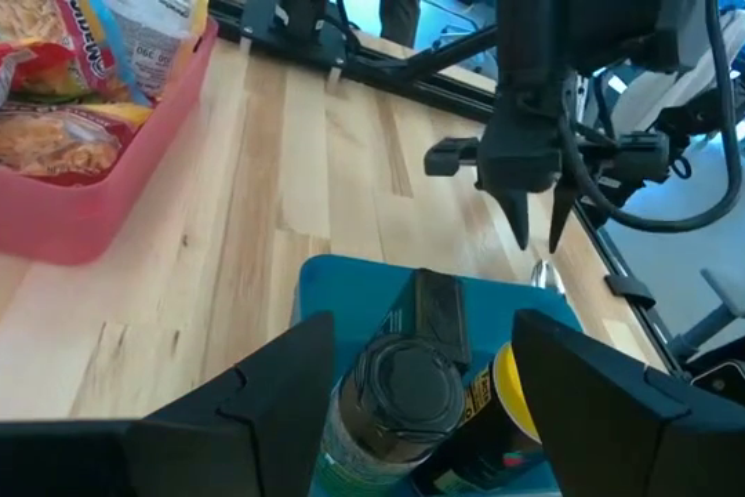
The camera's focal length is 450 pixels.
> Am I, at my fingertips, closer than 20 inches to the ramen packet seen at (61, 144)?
yes
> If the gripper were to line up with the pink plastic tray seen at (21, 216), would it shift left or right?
left
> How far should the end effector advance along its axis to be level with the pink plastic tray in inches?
4.6
